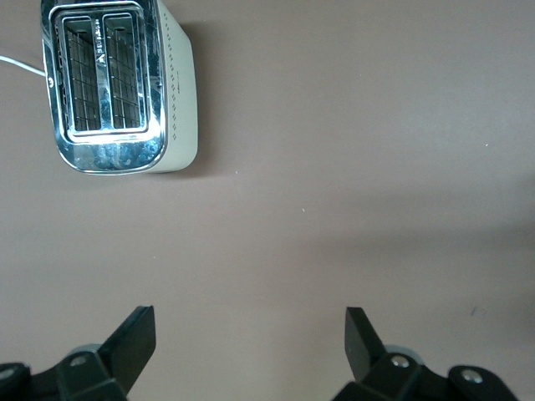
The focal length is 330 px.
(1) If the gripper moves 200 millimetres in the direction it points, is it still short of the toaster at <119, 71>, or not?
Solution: yep
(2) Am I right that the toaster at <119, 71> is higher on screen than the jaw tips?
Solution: yep
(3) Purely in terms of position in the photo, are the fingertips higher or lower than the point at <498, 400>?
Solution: higher
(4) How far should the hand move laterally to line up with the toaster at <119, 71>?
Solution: 8 inches to the left
